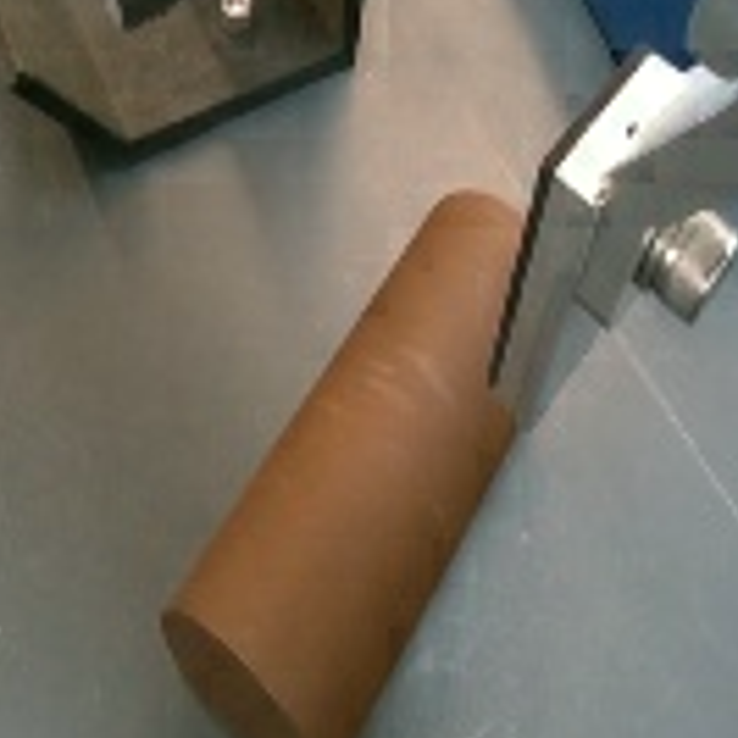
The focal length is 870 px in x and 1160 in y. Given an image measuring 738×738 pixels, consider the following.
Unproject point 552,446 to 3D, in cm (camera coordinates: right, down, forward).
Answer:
(4.5, 1.4, 22.3)

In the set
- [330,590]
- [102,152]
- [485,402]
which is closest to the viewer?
[330,590]

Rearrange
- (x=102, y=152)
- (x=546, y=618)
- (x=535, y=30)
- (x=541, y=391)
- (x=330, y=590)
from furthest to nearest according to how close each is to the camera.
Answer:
(x=535, y=30) > (x=102, y=152) > (x=546, y=618) > (x=330, y=590) > (x=541, y=391)

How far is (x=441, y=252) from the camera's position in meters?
0.19

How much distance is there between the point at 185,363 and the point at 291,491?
6.4 cm

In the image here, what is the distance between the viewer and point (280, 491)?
0.17 m

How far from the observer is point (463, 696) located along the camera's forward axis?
19.3cm

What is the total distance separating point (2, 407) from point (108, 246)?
44mm

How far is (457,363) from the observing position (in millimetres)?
181

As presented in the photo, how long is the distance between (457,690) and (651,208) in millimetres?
110

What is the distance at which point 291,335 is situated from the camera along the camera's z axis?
22.6 centimetres

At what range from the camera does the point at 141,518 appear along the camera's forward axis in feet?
0.65

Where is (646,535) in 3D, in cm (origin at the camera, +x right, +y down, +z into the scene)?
(6.6, 3.0, 21.6)

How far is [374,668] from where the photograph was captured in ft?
0.53

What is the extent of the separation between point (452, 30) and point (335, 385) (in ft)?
0.46

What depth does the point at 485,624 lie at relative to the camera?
20.1cm

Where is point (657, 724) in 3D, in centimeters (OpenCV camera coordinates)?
(6.2, 5.8, 19.7)

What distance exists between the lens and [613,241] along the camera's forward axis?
113 mm

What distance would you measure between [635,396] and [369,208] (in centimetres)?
8.1

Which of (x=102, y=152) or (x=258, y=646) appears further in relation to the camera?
(x=102, y=152)

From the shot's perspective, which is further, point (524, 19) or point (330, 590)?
point (524, 19)

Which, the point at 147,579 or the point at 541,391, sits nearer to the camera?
the point at 541,391

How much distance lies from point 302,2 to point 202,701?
166 millimetres
